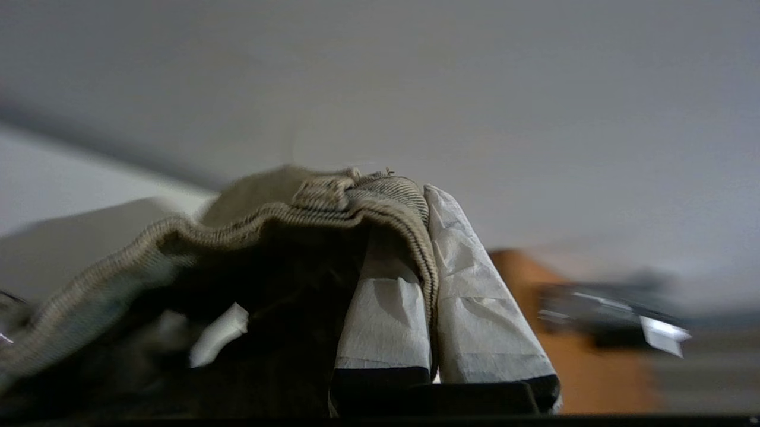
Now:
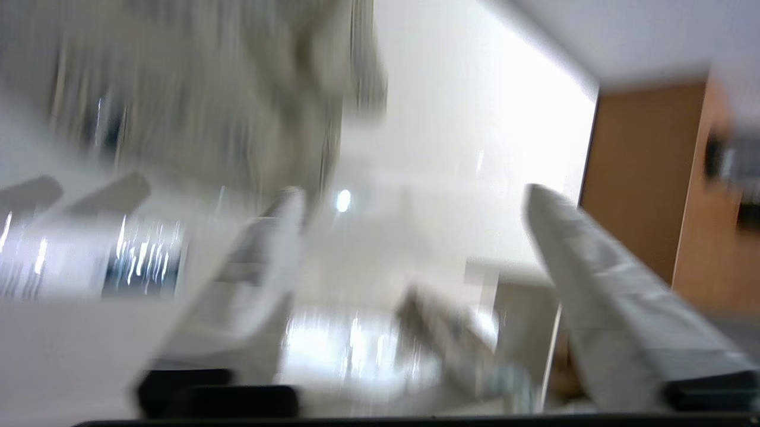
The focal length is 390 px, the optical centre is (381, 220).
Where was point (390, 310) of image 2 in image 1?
out of view
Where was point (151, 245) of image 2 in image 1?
out of view
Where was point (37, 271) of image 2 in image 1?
out of view
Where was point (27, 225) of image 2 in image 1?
out of view
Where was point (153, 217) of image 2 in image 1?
out of view
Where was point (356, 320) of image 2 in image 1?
out of view
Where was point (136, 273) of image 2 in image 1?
out of view
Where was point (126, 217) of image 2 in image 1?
out of view
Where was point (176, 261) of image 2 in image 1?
out of view
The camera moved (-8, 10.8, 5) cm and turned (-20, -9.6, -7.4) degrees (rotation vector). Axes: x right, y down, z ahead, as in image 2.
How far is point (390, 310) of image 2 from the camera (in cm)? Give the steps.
Match in image 1: out of view, so can't triangulate
Depth ≈ 70.3 cm
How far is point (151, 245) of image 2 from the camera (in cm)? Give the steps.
Match in image 1: out of view, so can't triangulate
Depth ≈ 43.4 cm
